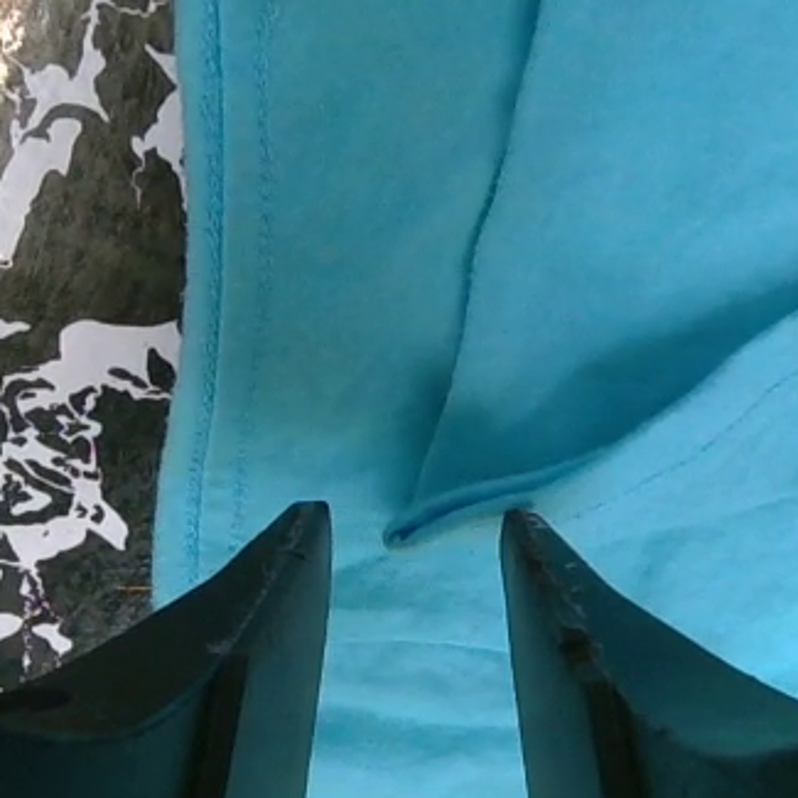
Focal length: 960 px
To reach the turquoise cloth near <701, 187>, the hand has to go right.
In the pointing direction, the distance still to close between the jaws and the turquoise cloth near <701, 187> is 1.5 inches.
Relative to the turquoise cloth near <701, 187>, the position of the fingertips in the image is lower.
